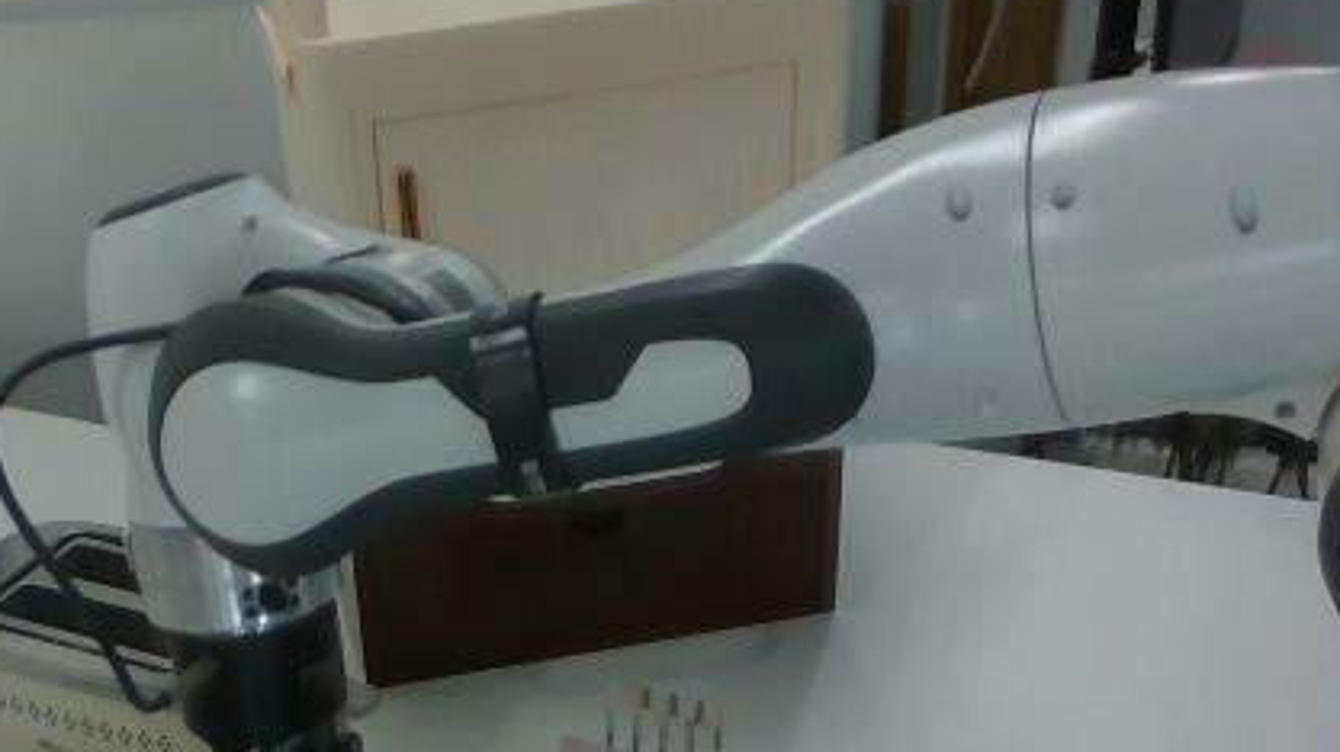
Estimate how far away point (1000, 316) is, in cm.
61.3
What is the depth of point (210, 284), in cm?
77.0
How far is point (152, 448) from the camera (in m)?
0.697
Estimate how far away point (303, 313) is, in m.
0.685
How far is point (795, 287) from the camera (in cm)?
61.3
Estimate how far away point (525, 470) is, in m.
0.653
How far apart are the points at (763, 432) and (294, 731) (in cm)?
28.9
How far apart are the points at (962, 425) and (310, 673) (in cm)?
30.9
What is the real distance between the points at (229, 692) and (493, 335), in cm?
25.1
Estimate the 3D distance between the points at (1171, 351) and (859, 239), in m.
0.100
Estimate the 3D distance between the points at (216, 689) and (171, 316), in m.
0.162
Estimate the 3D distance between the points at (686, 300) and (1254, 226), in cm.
16.7
